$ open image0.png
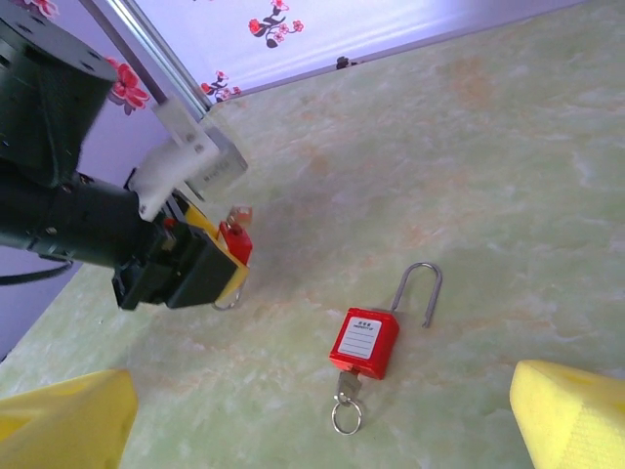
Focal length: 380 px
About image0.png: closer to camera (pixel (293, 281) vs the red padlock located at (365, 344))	the red padlock located at (365, 344)
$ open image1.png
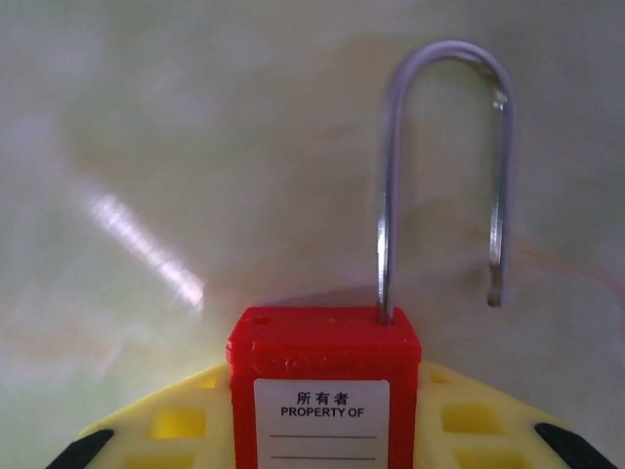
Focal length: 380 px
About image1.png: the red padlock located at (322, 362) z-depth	7 centimeters
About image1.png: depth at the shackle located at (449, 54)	8 centimeters
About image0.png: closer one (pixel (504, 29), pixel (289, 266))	pixel (289, 266)
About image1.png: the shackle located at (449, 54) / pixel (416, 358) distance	6 centimeters
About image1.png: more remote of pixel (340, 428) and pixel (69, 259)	pixel (69, 259)
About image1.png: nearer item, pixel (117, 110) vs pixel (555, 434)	pixel (555, 434)
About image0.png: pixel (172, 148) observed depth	26 centimeters
